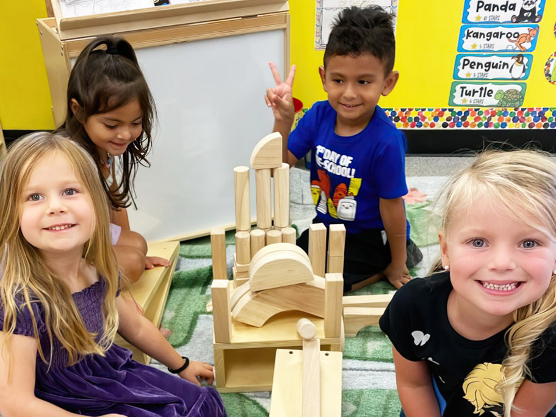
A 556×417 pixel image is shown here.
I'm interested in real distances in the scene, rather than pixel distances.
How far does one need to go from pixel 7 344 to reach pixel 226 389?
1.47 ft

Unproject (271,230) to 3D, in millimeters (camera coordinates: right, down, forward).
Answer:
(-11, 41, 1093)

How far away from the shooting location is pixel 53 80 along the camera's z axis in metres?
1.49

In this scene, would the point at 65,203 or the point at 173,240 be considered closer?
the point at 65,203

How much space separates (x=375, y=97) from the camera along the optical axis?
1.24 m

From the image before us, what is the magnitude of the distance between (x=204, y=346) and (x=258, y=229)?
0.32m

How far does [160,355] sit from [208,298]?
345 millimetres

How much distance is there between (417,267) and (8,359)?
99 cm

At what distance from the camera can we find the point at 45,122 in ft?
6.69

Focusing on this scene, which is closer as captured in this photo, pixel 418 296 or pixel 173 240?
pixel 418 296

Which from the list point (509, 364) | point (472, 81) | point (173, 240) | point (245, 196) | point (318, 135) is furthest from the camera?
point (472, 81)

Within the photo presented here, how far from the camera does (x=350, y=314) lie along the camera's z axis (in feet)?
4.09

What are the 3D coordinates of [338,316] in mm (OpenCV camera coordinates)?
(105, 189, 1030)

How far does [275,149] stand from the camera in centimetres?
101

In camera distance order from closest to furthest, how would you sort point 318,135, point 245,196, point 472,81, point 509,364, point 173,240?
1. point 509,364
2. point 245,196
3. point 318,135
4. point 173,240
5. point 472,81

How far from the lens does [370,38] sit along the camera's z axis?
3.95ft

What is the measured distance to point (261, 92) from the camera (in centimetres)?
152

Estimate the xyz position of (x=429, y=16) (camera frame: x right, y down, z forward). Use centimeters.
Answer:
(46, -59, 181)

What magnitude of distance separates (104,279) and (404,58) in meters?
1.30

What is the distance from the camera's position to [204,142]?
1.52 m

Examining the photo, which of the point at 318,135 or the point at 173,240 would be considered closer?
the point at 318,135

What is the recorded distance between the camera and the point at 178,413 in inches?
36.5

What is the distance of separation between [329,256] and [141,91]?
0.49 m
